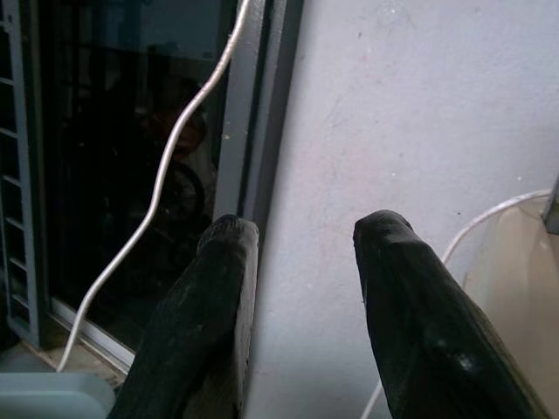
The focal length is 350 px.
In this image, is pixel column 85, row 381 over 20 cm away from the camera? Yes
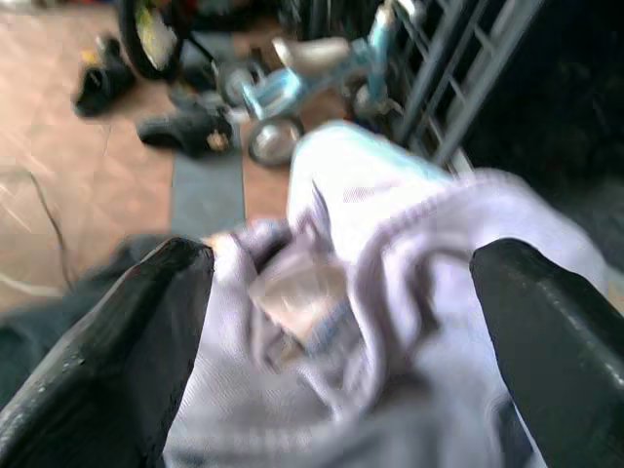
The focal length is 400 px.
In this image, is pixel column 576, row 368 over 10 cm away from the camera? No
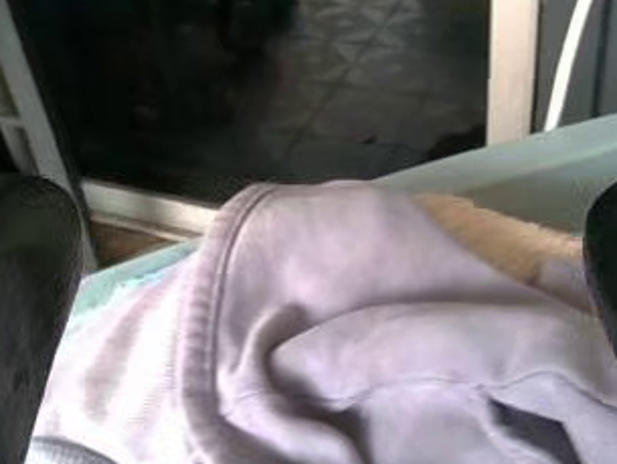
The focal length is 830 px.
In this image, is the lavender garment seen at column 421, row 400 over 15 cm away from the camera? Yes
